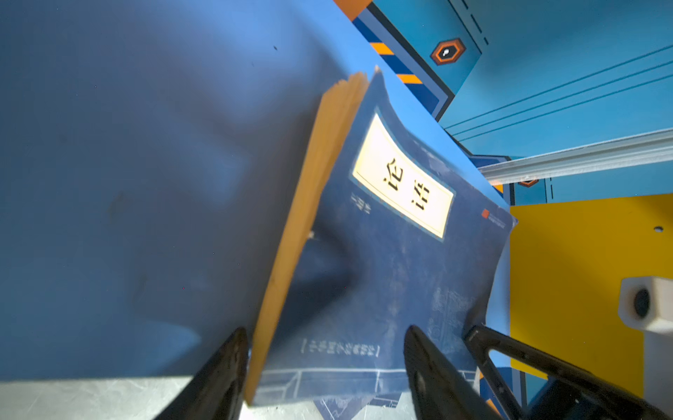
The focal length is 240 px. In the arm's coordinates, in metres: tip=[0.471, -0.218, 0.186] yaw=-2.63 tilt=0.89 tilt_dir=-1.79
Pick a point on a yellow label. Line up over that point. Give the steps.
Yellow label: pixel (386, 171)
Spot straight below the gripper: (314, 336)
Gap right in the picture ≈ 0.038 m
Gap up in the picture ≈ 0.072 m
Picture right, in the arm's axes = (cos(yaw), sin(yaw)) = (cos(-2.63), sin(-2.63)) = (-0.872, -0.490)
Picture up, in the arm's axes = (-sin(yaw), cos(yaw)) = (0.490, -0.872)
Move = gap right × picture right + gap up × picture up = 0.038 × (-0.872, -0.490) + 0.072 × (0.490, -0.872) = (0.002, -0.081) m
Goal = tip + move = (0.471, -0.218) + (0.002, -0.081) = (0.473, -0.299) m
Length of the move = √(0.002² + (-0.081)²) = 0.081 m
Already lined up (within 0.02 m)? 0.081 ≥ 0.02, so no
